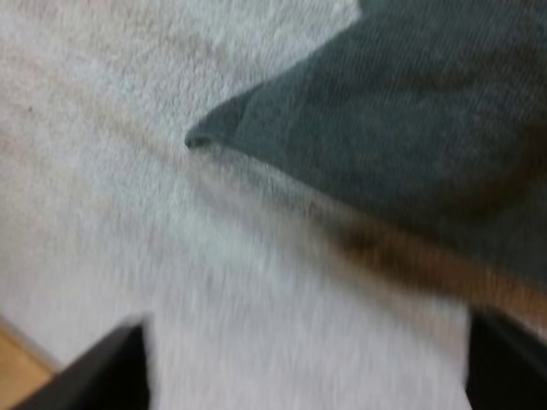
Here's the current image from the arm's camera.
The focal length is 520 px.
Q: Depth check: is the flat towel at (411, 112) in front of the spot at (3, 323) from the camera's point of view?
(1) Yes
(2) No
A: (1) Yes
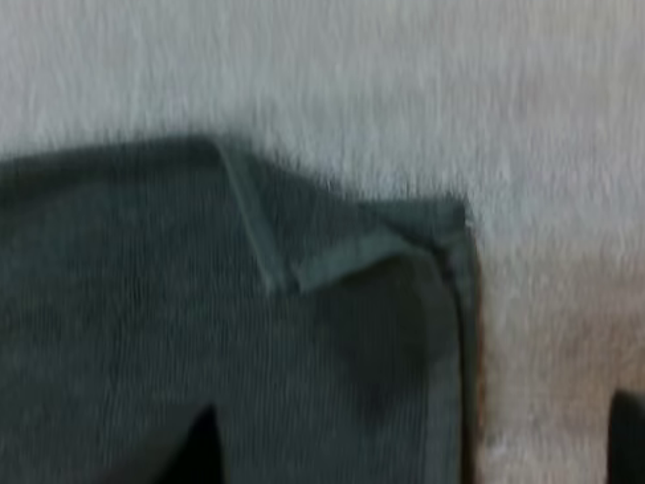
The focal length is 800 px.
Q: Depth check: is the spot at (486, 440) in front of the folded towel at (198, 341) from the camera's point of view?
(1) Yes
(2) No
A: (1) Yes
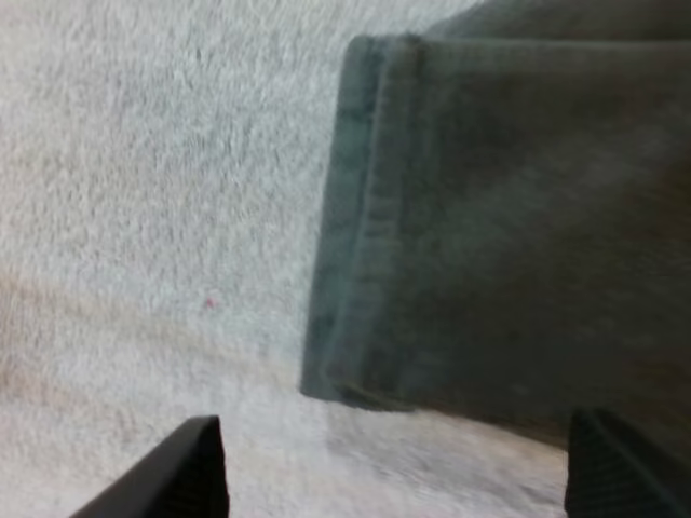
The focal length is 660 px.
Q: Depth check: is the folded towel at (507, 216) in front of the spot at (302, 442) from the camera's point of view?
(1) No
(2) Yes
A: (2) Yes
